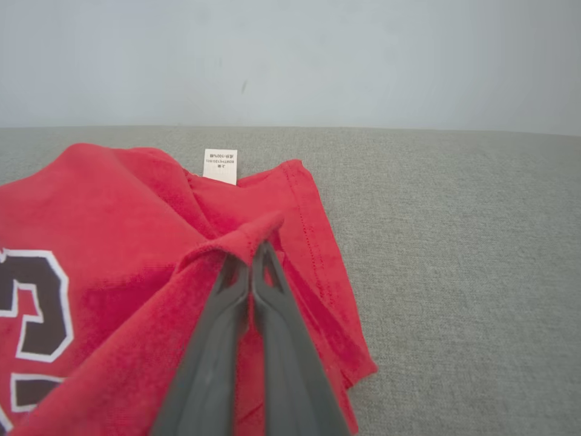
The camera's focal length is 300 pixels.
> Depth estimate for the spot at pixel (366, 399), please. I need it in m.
About 0.124 m.
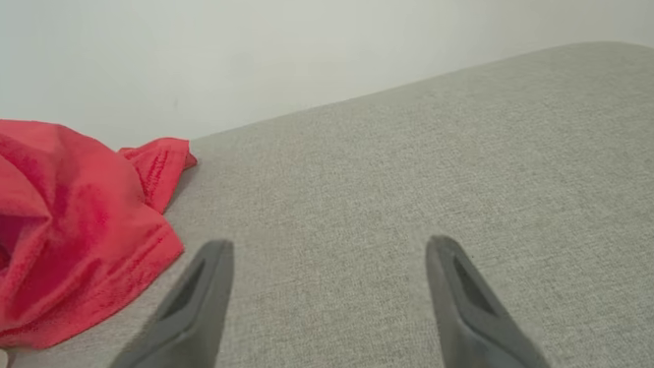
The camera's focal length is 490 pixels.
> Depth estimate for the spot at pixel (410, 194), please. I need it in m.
About 0.277 m.
